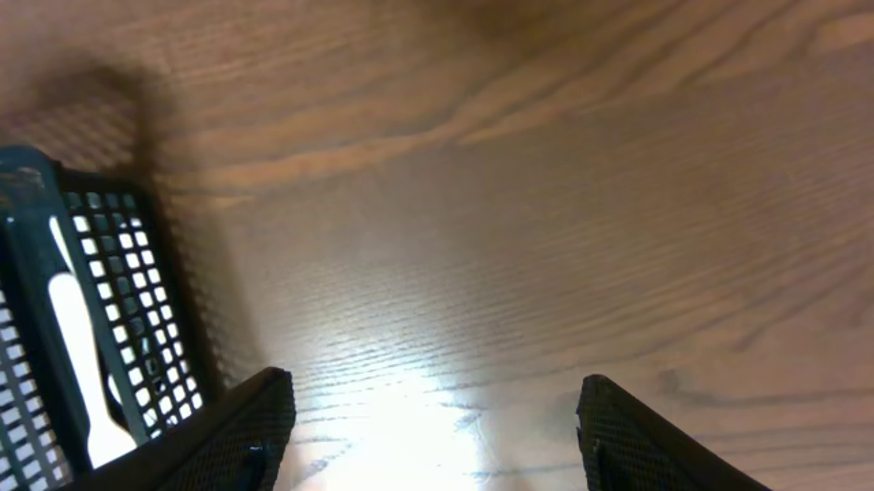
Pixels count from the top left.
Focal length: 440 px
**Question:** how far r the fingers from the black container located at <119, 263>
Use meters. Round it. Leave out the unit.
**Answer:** 0.23

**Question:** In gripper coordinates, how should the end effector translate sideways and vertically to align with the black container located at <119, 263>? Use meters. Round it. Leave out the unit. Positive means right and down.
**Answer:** [-0.18, 0.04]

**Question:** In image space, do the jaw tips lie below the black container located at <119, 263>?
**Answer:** yes

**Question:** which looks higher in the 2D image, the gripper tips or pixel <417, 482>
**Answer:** the gripper tips

